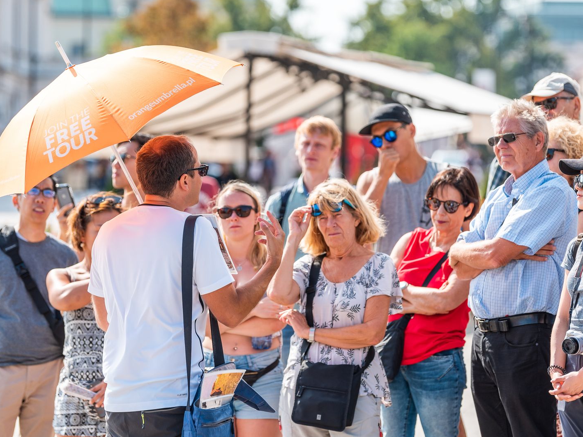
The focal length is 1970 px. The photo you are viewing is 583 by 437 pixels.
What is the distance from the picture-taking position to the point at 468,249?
374 inches

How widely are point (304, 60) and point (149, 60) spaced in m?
16.3

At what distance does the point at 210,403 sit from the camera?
7.80m

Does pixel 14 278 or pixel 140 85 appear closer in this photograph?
pixel 140 85

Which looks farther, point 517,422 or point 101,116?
point 517,422

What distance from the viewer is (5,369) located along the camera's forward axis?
11.0 m

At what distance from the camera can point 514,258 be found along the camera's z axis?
9360 millimetres

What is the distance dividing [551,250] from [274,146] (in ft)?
200

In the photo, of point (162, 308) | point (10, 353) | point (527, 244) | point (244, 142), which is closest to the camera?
point (162, 308)

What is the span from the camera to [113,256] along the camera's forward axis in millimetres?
7920

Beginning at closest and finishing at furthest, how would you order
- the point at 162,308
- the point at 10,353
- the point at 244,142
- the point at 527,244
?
the point at 162,308, the point at 527,244, the point at 10,353, the point at 244,142

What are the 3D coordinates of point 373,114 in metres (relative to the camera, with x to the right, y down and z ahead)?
(0.54, -0.68, 12.80)

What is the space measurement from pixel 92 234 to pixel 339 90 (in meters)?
23.2

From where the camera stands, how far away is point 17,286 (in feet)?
36.3

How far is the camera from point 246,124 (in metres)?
30.6

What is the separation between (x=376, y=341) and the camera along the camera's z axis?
9472 mm

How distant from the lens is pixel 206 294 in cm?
774

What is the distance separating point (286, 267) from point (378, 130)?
3.07 metres

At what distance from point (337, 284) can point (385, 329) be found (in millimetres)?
352

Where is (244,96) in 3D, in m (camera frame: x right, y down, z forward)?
(-0.76, -1.96, 31.51)

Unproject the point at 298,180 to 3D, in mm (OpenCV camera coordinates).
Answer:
(44, -259, 13257)

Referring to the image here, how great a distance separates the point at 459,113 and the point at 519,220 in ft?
51.7

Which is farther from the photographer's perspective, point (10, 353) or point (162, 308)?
point (10, 353)
